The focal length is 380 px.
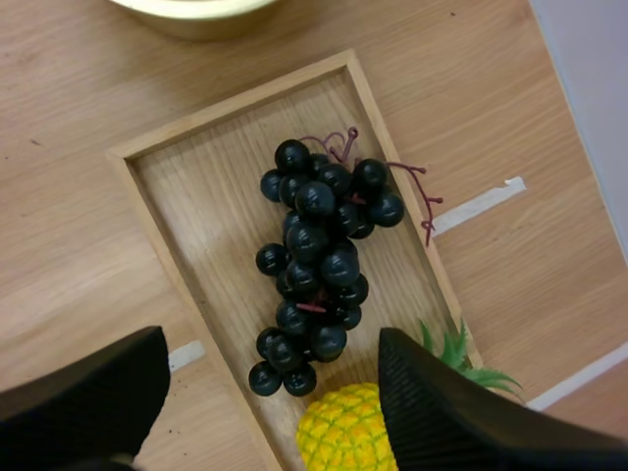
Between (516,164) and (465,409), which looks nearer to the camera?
(465,409)

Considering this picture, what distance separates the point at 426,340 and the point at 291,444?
0.381 feet

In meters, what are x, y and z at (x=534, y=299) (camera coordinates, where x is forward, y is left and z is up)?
(0.288, -0.167, -0.046)

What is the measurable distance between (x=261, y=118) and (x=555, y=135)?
0.218 meters

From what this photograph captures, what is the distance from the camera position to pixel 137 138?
0.710ft

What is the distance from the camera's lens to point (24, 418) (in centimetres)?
6.2

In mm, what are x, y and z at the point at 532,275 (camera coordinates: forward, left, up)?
(287, -164, -27)

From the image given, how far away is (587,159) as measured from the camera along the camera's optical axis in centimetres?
28.7

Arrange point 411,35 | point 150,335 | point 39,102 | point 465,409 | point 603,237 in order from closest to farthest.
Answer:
point 465,409
point 150,335
point 39,102
point 411,35
point 603,237

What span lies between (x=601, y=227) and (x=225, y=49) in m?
0.306

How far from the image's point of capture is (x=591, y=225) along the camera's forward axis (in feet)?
0.955

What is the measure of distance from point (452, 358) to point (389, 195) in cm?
10.1

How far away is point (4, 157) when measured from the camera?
229 millimetres

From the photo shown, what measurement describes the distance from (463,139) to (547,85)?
0.254 ft

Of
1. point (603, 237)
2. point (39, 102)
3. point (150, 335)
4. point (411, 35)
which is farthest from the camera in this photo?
point (603, 237)

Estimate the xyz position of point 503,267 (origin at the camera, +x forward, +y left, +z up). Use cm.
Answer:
(28.3, -14.0, -2.1)

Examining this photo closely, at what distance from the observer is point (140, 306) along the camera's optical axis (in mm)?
246

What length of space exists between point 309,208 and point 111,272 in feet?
0.464

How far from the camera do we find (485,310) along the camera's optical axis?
283 millimetres

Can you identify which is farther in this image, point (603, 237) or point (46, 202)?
point (603, 237)

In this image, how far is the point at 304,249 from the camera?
19.3 cm

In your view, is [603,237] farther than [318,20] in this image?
Yes

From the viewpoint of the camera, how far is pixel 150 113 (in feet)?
0.787
